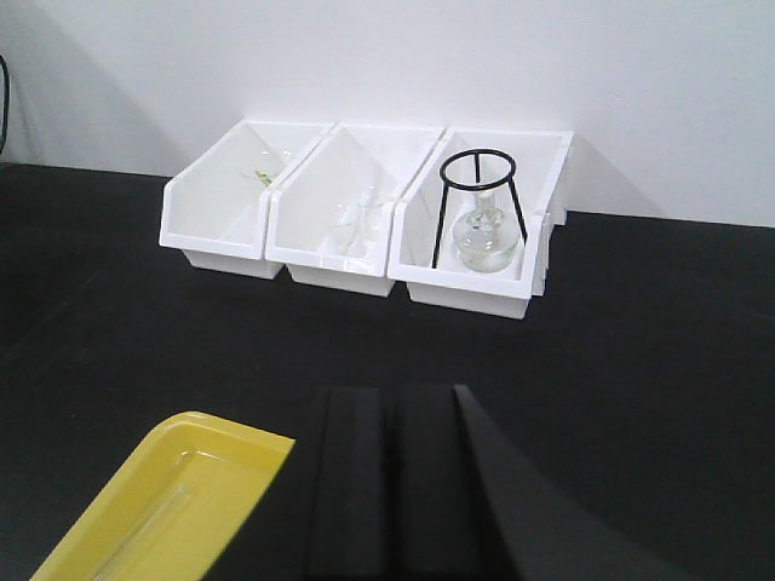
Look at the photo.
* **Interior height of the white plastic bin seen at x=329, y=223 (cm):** 10
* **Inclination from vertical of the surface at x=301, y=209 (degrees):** 6
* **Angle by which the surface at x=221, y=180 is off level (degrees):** 83
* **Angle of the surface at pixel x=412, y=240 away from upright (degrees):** 8
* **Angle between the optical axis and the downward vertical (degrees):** 50
